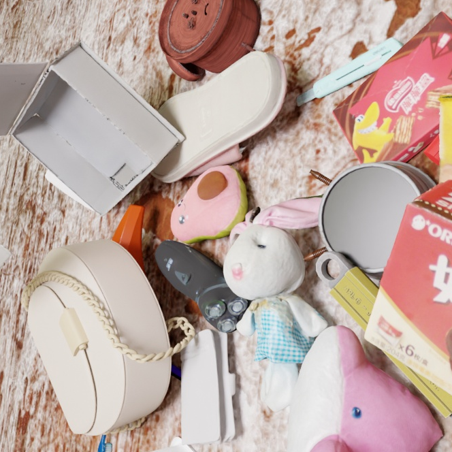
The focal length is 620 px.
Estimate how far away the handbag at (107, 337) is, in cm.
72.8
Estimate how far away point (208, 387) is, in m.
0.650
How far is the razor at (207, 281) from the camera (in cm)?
68.1
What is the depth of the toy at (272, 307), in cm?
57.9
